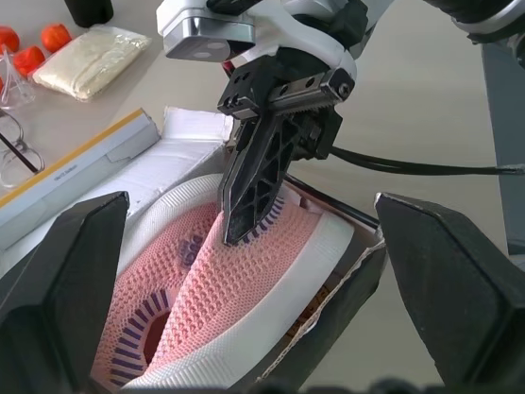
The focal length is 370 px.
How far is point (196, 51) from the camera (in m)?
0.20
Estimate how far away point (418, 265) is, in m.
0.08
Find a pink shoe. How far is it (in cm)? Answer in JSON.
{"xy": [160, 247], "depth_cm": 23.3}
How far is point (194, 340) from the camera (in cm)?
19.4
